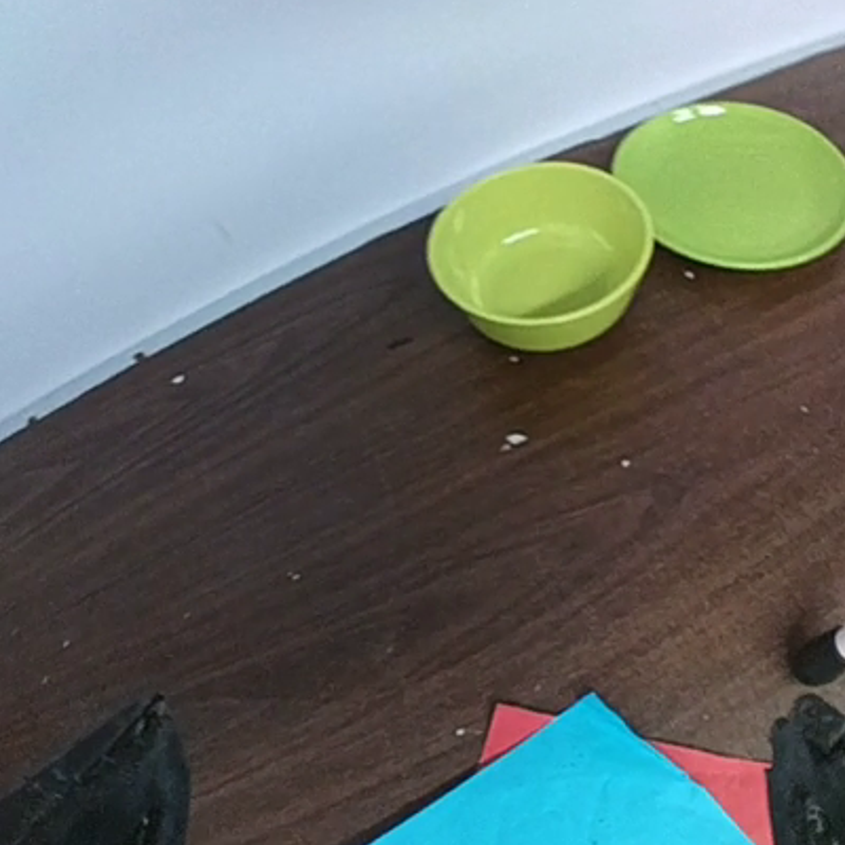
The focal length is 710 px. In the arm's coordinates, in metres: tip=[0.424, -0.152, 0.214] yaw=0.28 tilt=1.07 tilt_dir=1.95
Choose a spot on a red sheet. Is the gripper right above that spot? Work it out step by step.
Red sheet: at (736, 784)
Spot straight below the gripper: (567, 802)
Error right in the image ≈ 0.069 m
Error up in the image ≈ 0.001 m
Image right, in the arm's axes = (cos(yaw), sin(yaw)) = (cos(0.28), sin(0.28)) = (0.961, 0.276)
Image up, in the arm's axes = (-sin(yaw), cos(yaw)) = (-0.276, 0.961)
Move = error right × image right + error up × image up = 0.069 × (0.961, 0.276) + 0.001 × (-0.276, 0.961) = (0.066, 0.020) m
New position = tip + move = (0.424, -0.152) + (0.066, 0.020) = (0.490, -0.132) m
Length of the move = √(0.066² + 0.020²) = 0.069 m
Lined up (within 0.02 m)? 0.069 ≥ 0.02, so no
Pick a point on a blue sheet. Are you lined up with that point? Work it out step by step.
Blue sheet: at (581, 791)
Spot straight below the gripper: (567, 802)
Error right in the image ≈ 0.006 m
Error up in the image ≈ 0.004 m
Image right, in the arm's axes = (cos(yaw), sin(yaw)) = (cos(0.28), sin(0.28)) = (0.961, 0.276)
Image up, in the arm's axes = (-sin(yaw), cos(yaw)) = (-0.276, 0.961)
Move = error right × image right + error up × image up = 0.006 × (0.961, 0.276) + 0.004 × (-0.276, 0.961) = (0.005, 0.005) m
New position = tip + move = (0.424, -0.152) + (0.005, 0.005) = (0.429, -0.147) m
Length of the move = √(0.005² + 0.005²) = 0.007 m
Lined up (within 0.02 m)? 0.007 < 0.02, so yes
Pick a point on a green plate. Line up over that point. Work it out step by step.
Green plate: at (744, 189)
Spot straight below the gripper: (567, 802)
Error right in the image ≈ 0.133 m
Error up in the image ≈ 0.326 m
Image right, in the arm's axes = (cos(yaw), sin(yaw)) = (cos(0.28), sin(0.28)) = (0.961, 0.276)
Image up, in the arm's axes = (-sin(yaw), cos(yaw)) = (-0.276, 0.961)
Move = error right × image right + error up × image up = 0.133 × (0.961, 0.276) + 0.326 × (-0.276, 0.961) = (0.038, 0.350) m
New position = tip + move = (0.424, -0.152) + (0.038, 0.350) = (0.462, 0.198) m
Length of the move = √(0.038² + 0.350²) = 0.352 m
Lined up to begin with (within 0.02 m)? 0.352 ≥ 0.02, so no
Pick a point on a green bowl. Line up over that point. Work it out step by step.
Green bowl: at (539, 252)
Spot straight below the gripper: (567, 802)
Error right in the image ≈ 0.003 m
Error up in the image ≈ 0.278 m
Image right, in the arm's axes = (cos(yaw), sin(yaw)) = (cos(0.28), sin(0.28)) = (0.961, 0.276)
Image up, in the arm's axes = (-sin(yaw), cos(yaw)) = (-0.276, 0.961)
Move = error right × image right + error up × image up = 0.003 × (0.961, 0.276) + 0.278 × (-0.276, 0.961) = (-0.074, 0.268) m
New position = tip + move = (0.424, -0.152) + (-0.074, 0.268) = (0.350, 0.116) m
Length of the move = √((-0.074)² + 0.268²) = 0.278 m
Lined up to begin with (within 0.02 m)? 0.278 ≥ 0.02, so no
